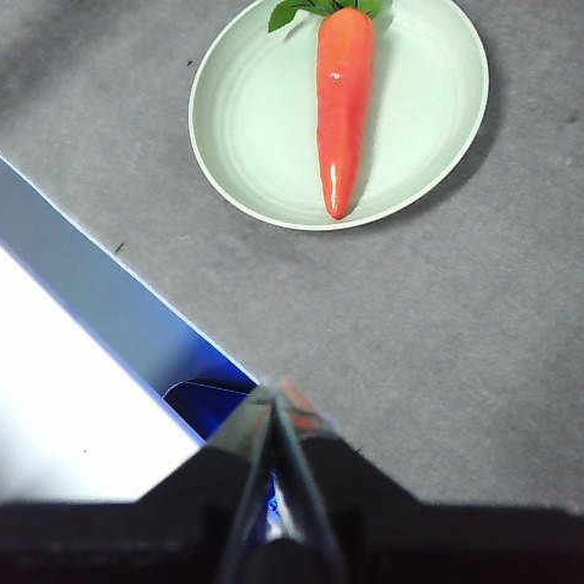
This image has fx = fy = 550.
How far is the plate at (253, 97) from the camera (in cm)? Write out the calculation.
True span ≈ 19.5 cm
Edge pixels: (189, 114), (482, 114)
Apparent span = 482 − 189 = 293 px
Distance from the camera = focal length × true span / apparent span = 550 × 19.5 / 293 = 36.6 cm
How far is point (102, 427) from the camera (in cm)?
35.3
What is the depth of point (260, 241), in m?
0.373
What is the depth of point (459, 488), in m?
0.302
